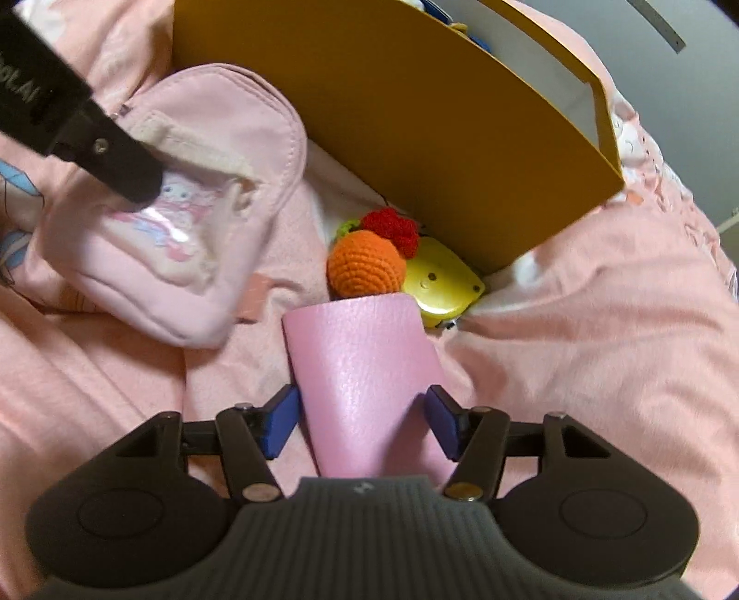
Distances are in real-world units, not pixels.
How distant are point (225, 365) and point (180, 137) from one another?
9.9cm

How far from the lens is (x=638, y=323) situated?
0.148 meters

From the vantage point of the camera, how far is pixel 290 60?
0.541ft

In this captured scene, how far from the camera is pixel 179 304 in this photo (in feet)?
0.377

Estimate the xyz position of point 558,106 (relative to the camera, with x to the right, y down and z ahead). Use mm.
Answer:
(201, -209, 271)

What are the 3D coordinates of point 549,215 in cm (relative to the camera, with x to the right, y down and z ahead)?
(10.5, -5.3, 17.1)

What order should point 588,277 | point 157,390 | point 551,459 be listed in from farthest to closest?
point 588,277 → point 157,390 → point 551,459

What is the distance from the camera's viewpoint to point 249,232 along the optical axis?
12.8cm

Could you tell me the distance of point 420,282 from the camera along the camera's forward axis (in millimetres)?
204

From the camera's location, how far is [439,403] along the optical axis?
116mm

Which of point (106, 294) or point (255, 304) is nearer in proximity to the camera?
point (106, 294)

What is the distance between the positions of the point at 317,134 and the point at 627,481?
23.2 centimetres

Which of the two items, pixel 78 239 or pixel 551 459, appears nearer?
pixel 551 459

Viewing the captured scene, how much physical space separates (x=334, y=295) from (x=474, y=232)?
99 mm

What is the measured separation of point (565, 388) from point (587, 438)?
3.19 inches

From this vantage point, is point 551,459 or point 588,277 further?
point 588,277

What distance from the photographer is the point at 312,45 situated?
152mm

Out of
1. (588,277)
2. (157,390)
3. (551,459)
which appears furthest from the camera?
(588,277)

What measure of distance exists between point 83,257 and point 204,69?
97mm

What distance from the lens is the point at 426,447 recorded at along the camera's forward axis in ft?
0.459

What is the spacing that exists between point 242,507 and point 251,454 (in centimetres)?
1.8

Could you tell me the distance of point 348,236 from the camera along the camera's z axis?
7.07 inches

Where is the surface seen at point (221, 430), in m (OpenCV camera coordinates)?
(-0.036, 0.031, 0.079)
